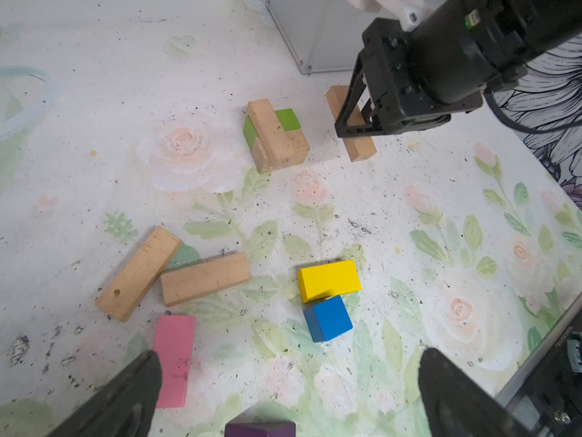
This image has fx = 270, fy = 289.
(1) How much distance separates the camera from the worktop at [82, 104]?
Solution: 29.4 centimeters
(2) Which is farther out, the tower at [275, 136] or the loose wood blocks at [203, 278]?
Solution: the tower
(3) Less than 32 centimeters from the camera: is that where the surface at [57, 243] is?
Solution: yes
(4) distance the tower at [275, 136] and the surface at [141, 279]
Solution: 18.0 centimeters
